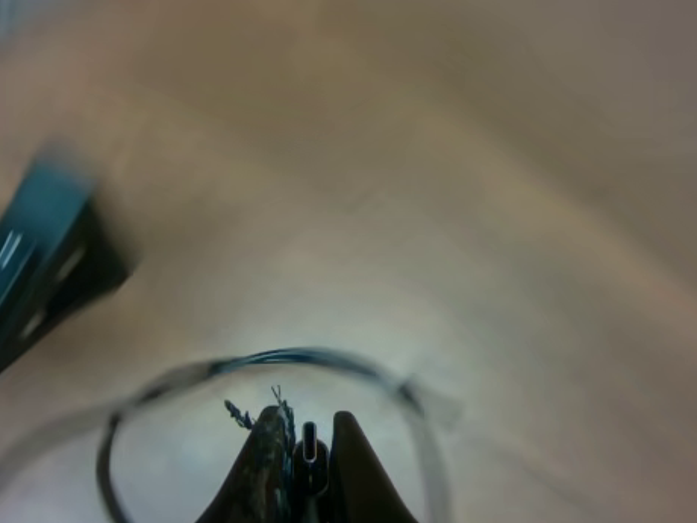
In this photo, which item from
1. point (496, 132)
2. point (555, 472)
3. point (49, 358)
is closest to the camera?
point (49, 358)

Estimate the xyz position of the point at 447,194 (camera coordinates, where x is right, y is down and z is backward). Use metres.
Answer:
(0.100, -0.068, -0.505)

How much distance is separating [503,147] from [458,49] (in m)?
0.11

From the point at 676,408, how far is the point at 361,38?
49.0cm

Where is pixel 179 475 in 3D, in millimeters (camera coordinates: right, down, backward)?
(-136, 172, -391)

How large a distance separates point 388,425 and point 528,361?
0.14m

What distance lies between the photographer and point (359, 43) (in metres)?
0.55

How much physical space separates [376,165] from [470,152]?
0.341ft

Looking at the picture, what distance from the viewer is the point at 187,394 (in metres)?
0.41

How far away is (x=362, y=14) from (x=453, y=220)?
0.843 feet

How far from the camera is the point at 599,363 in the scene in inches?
18.68

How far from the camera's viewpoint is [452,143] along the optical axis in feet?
1.72

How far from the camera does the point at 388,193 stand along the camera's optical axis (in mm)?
495

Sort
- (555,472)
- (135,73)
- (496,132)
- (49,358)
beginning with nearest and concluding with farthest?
(49,358)
(555,472)
(135,73)
(496,132)

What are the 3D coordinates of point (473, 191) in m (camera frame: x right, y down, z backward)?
(0.127, -0.072, -0.510)

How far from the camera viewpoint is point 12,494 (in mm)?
368

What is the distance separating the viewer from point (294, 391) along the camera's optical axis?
0.42 m

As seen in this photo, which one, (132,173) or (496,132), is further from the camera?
(496,132)

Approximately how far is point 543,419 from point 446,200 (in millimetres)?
222

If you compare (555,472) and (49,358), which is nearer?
(49,358)

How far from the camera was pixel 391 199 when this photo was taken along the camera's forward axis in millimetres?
493

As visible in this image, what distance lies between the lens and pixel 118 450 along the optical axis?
0.39 m

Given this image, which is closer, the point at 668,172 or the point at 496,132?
the point at 668,172
